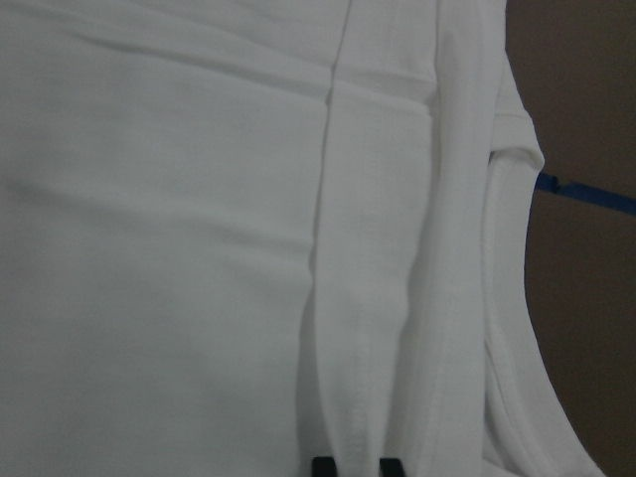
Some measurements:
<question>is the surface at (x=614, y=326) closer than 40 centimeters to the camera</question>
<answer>Yep</answer>
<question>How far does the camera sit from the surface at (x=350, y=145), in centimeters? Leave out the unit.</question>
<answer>19.6</answer>
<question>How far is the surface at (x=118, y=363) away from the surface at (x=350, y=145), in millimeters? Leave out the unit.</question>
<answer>121</answer>
